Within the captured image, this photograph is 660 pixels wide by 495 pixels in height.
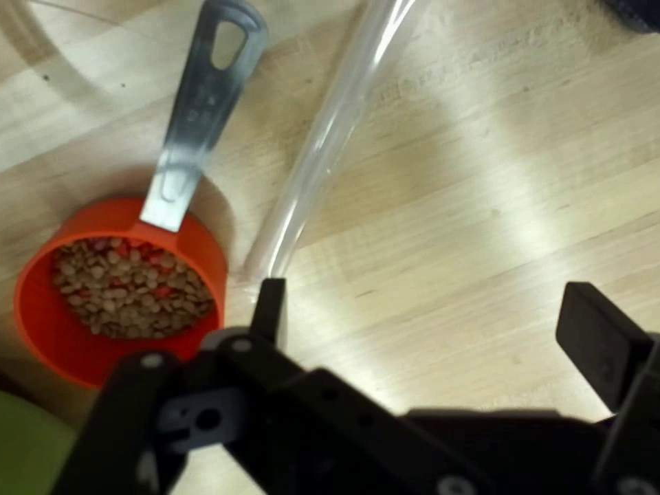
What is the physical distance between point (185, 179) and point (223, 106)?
0.03 m

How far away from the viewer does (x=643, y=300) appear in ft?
0.83

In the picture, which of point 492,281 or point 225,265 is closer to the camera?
point 225,265

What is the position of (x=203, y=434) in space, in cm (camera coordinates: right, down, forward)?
(-2.8, 4.2, 11.3)

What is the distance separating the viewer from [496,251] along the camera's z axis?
0.23m

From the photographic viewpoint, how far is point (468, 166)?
0.21 m

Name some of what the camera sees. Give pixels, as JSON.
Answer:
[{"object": "clear straw", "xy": [331, 141]}]

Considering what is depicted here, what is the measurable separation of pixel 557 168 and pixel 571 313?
0.08 m

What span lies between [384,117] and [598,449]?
0.14 m

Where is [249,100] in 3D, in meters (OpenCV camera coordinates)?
(-0.030, -0.054, 0.187)

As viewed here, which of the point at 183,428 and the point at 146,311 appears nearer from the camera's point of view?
the point at 183,428

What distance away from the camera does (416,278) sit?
0.764 ft

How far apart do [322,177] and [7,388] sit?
181 millimetres

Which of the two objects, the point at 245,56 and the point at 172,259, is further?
the point at 172,259

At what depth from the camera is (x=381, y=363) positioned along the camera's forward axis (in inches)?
10.11

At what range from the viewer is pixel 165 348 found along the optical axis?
0.729 feet

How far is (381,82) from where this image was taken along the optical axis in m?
0.19

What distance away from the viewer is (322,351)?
0.817 feet
